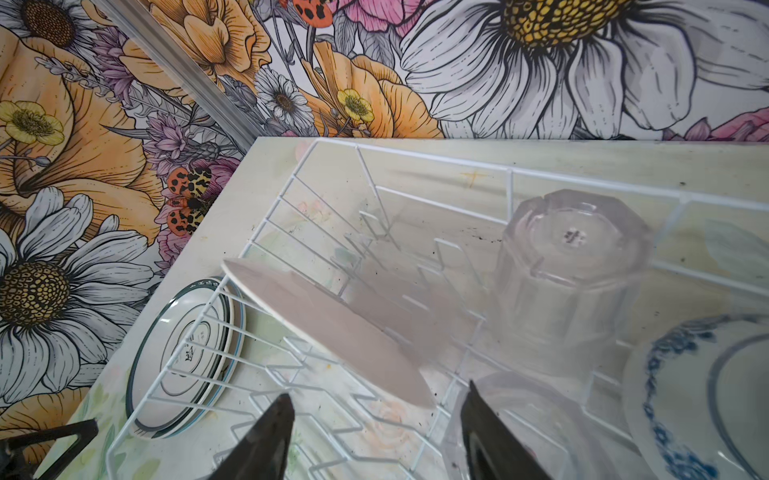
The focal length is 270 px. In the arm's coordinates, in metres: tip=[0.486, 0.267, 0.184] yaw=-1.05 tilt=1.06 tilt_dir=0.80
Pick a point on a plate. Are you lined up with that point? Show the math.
Plate: pixel (695, 391)
Where the gripper would land if lowered vertically: (460, 416)
Offset right in the picture ≈ 0.122 m
Offset up in the picture ≈ 0.008 m
Picture right, in the arm's axes = (cos(yaw), sin(yaw)) = (cos(-1.05), sin(-1.05)) = (0.498, -0.867)
Picture up, in the arm's axes = (-sin(yaw), cos(yaw)) = (0.867, 0.498)
Move = offset right · picture right + offset up · picture up = 0.122 · (0.498, -0.867) + 0.008 · (0.867, 0.498) = (0.068, -0.102) m
Goal = tip + move = (0.486, 0.267) + (0.068, -0.102) = (0.554, 0.165) m
Length of the move = √(0.068² + (-0.102)²) = 0.123 m
Lined up (within 0.02 m)? 0.123 ≥ 0.02, so no
